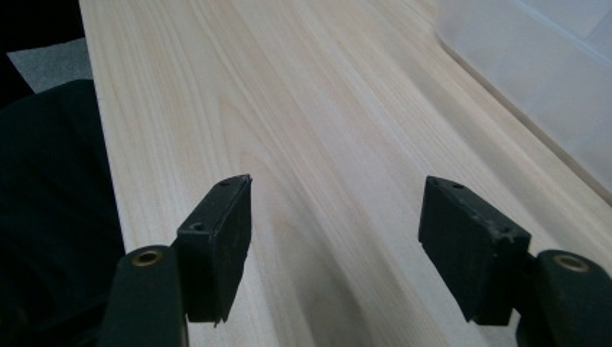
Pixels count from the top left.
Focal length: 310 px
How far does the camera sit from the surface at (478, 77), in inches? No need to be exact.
Around 7 inches.

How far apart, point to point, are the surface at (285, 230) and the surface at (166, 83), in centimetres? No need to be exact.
Around 12 centimetres.

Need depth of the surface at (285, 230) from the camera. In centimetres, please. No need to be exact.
Around 14 centimetres.

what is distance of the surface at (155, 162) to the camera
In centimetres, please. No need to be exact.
Around 17 centimetres.

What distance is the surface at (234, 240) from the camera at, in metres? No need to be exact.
Around 0.08 metres.

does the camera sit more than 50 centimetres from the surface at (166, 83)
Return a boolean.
False

